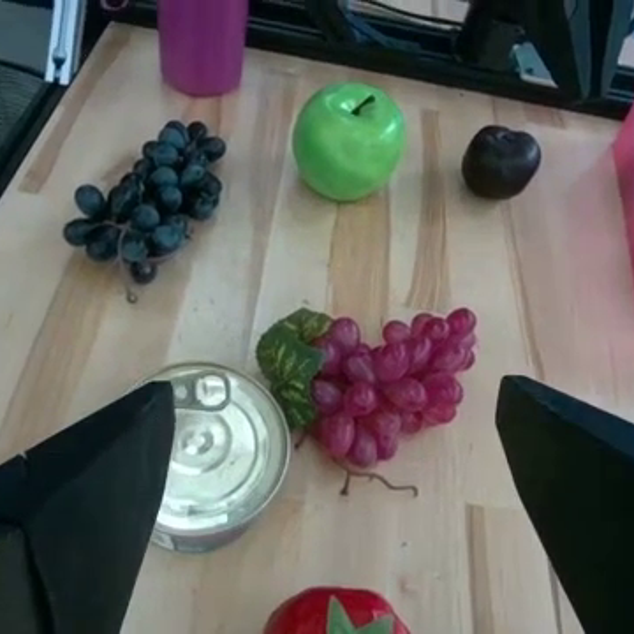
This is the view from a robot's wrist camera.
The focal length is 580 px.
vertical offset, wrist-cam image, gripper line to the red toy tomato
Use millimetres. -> 129 mm down
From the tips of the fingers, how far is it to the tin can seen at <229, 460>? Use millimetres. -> approximately 172 mm
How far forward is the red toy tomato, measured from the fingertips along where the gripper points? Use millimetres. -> approximately 70 mm
